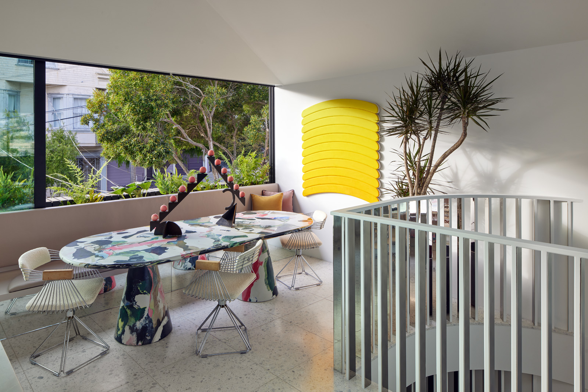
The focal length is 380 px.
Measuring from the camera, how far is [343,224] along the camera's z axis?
244 cm

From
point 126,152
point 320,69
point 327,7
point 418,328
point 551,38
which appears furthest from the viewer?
point 126,152

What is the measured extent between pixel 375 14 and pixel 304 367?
11.0 feet

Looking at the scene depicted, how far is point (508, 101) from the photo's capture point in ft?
12.1

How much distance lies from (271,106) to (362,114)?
6.22 feet

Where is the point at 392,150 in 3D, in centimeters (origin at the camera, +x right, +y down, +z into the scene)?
(124, -58, 471)

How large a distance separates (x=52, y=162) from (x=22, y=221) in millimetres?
1780

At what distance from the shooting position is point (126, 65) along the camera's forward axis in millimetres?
4305

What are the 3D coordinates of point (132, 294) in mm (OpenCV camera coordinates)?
(-1309, 795, 3045)

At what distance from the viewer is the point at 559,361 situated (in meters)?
3.26

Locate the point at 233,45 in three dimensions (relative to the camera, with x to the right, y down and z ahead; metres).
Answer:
(-0.81, -2.03, 5.04)

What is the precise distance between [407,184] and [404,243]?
223cm

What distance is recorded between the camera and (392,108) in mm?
4062

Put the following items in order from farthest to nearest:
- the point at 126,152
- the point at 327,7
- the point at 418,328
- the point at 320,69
the point at 126,152
the point at 320,69
the point at 327,7
the point at 418,328

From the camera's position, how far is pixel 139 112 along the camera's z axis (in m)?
7.46

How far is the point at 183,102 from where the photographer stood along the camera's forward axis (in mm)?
8328

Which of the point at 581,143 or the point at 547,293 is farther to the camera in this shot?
the point at 581,143

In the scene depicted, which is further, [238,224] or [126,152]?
[126,152]

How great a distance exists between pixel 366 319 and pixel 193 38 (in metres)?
3.93

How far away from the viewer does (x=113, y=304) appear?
394 cm

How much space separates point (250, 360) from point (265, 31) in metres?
3.80

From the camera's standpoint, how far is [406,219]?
2.84 meters

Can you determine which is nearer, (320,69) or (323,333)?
(323,333)
